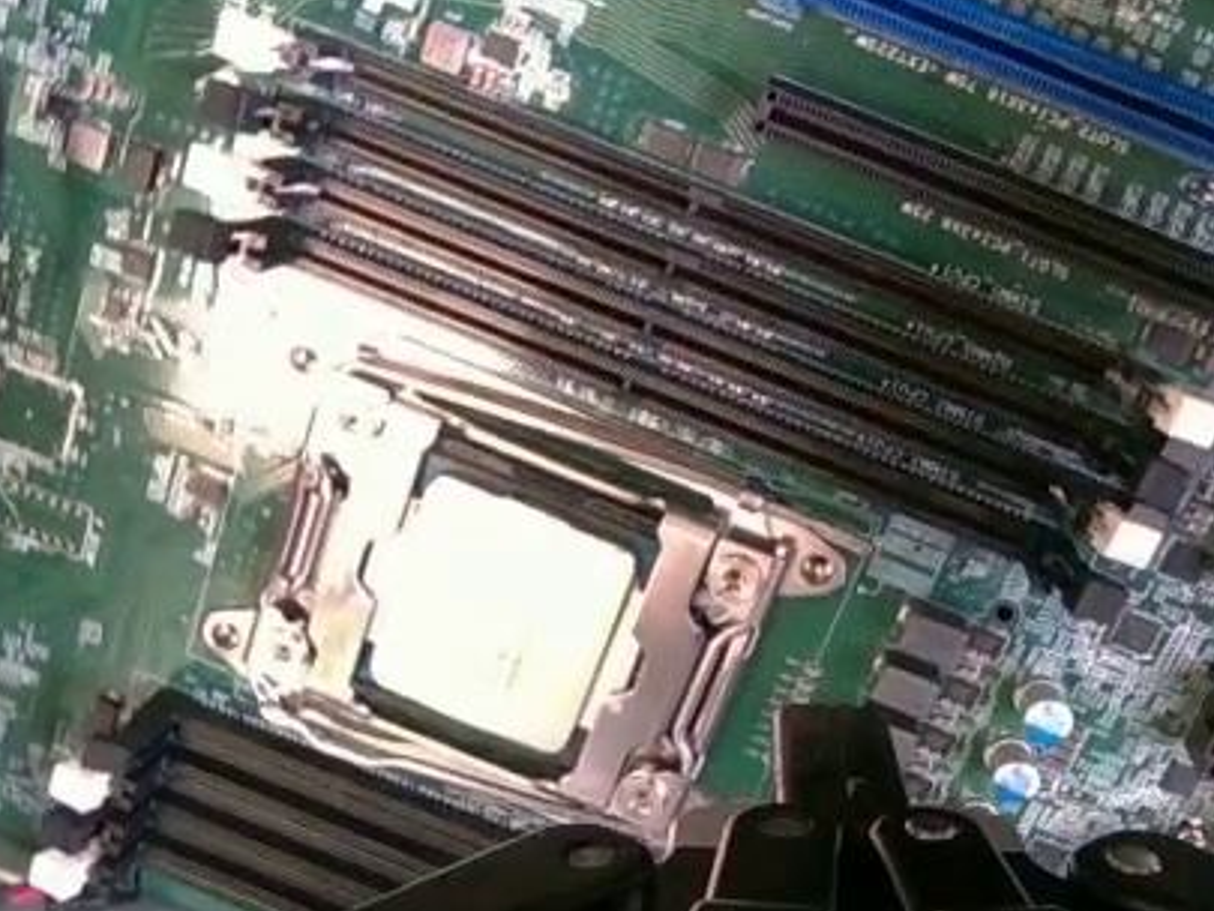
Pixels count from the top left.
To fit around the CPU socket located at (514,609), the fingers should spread 0.08 m.
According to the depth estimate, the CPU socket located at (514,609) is 0.20 m from the camera.
